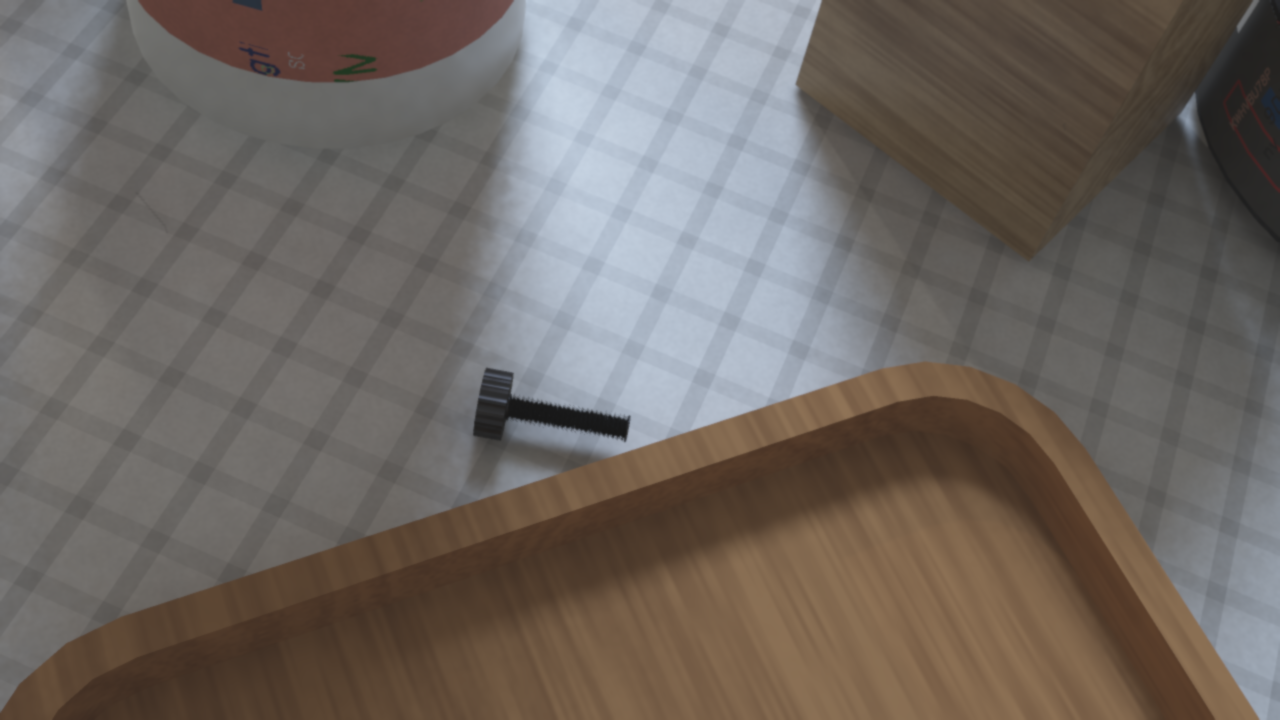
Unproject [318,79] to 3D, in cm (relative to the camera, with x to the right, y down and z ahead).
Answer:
(-4.7, -4.1, 22.1)

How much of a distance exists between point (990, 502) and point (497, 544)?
70mm

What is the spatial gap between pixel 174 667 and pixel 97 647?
1.0 centimetres

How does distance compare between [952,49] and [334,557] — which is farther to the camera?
[952,49]

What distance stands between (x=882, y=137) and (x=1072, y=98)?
3.9 centimetres

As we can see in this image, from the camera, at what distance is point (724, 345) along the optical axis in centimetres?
22.4

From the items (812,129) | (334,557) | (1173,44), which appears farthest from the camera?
(812,129)

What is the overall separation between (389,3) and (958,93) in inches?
3.36

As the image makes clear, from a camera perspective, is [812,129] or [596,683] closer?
[596,683]

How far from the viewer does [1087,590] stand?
0.207 m

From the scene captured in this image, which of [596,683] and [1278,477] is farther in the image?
[1278,477]

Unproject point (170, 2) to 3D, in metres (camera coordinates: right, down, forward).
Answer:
(-0.067, -0.051, 0.216)

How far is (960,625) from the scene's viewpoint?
20.1 cm

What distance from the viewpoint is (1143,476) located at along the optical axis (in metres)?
0.221

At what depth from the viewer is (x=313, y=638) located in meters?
0.189

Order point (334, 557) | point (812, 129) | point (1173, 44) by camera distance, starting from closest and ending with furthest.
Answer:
point (334, 557) < point (1173, 44) < point (812, 129)

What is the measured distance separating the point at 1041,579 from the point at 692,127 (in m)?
0.091

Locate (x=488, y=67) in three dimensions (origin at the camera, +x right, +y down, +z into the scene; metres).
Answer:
(-0.024, -0.046, 0.239)

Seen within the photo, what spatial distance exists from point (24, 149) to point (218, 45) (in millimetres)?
35

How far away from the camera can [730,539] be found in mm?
204

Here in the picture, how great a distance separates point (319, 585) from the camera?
0.182 metres

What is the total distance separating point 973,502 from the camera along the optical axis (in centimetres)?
21.2

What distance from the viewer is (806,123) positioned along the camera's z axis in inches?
9.84
